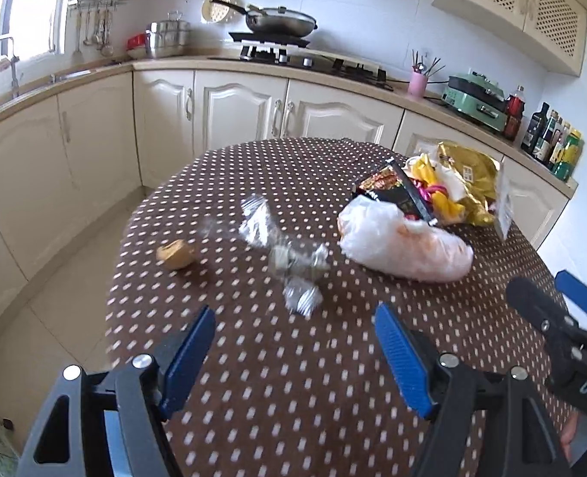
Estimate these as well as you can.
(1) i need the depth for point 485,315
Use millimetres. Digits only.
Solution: 191
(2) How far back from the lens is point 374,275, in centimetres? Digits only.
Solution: 21.4
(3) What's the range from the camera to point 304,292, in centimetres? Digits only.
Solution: 17.9
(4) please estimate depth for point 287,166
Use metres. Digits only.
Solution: 0.343
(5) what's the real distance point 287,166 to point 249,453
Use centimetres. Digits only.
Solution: 31.7
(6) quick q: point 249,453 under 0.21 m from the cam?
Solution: yes
